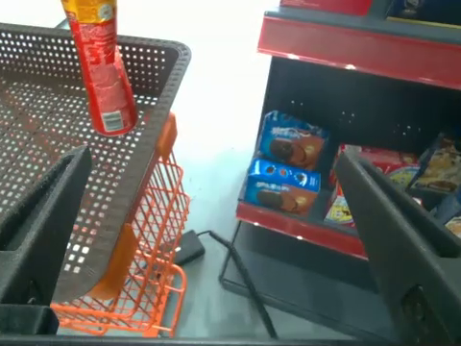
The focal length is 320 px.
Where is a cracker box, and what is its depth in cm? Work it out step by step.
Location: (282, 186)
Opposite edges: (248, 179), (316, 196)
Size in pixels = sqrt((316 - 248)^2 + (196 - 179)^2) = 70 px
Real size: about 14.1 cm
Distance from the camera = focal length * real size / size in pixels = 320 * 14.1 / 70 = 64.5 cm
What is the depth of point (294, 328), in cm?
103.6
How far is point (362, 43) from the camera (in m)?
0.36
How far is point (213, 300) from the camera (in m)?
1.11
